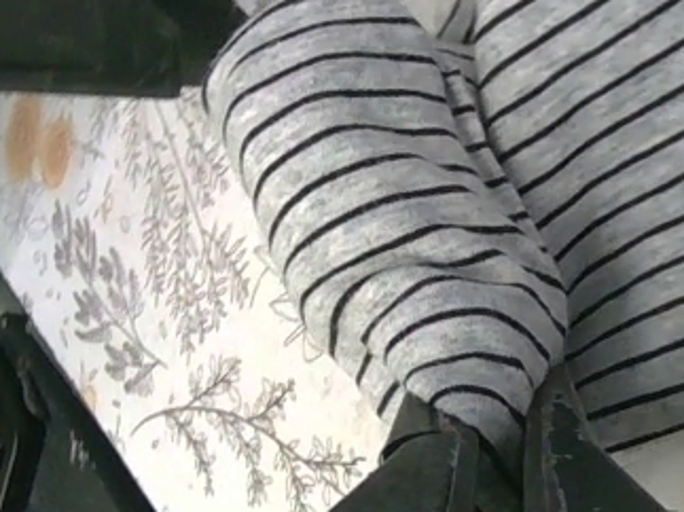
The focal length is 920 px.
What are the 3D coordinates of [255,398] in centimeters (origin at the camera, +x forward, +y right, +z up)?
(24.2, -2.1, -3.7)

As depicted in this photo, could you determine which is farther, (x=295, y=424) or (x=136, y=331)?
(x=136, y=331)

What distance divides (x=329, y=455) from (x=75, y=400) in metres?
0.149

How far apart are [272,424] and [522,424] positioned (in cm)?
12.5

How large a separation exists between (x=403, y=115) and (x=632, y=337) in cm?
4.9

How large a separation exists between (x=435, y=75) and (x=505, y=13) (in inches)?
0.83

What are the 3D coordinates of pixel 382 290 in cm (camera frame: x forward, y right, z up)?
(12.8, 0.6, -0.5)

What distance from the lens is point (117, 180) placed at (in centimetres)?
32.5

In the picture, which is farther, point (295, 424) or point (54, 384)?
point (54, 384)

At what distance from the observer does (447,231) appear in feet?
0.419

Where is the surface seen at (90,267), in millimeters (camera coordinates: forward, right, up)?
(334, -84, -4)

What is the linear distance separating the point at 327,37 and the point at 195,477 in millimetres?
156

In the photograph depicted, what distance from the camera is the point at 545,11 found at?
5.95 inches

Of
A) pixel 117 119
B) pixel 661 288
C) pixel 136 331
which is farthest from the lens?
pixel 117 119

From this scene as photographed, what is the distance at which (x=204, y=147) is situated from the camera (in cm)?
27.9

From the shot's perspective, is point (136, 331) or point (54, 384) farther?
point (54, 384)

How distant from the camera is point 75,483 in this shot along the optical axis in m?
0.322

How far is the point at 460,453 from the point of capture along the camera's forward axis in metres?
0.106

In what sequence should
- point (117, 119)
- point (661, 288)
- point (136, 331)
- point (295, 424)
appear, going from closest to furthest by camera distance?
point (661, 288), point (295, 424), point (136, 331), point (117, 119)

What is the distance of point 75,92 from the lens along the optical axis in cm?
15.7

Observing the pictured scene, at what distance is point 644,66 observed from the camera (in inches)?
5.29

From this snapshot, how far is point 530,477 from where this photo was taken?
96mm
